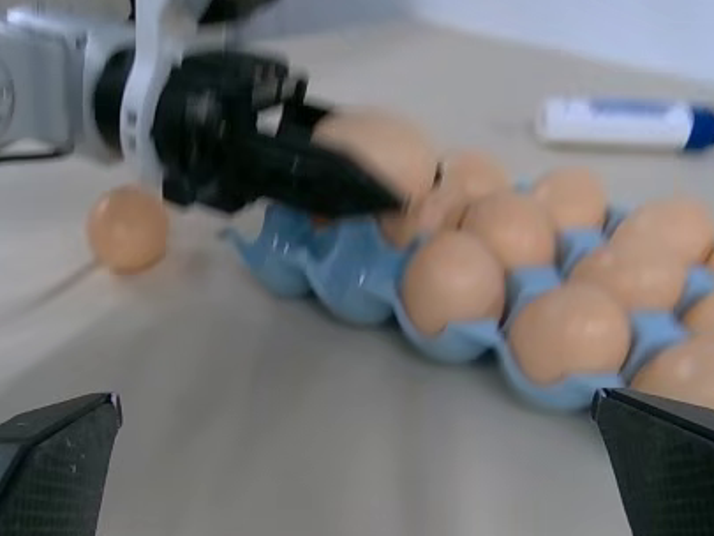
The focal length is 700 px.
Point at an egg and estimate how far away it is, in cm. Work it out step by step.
Pixel: (572, 332)
Opposite edges: (510, 343), (628, 321)
Size in the image = √((628 − 510)² + (343 − 321)²) = 120 px
Real size ≈ 4.1 cm
Depth = focal length × real size ÷ size in the image = 700 × 4.1 ÷ 120 = 23.9 cm
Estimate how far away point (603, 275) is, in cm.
28.0
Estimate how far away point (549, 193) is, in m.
0.341
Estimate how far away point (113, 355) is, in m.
0.300
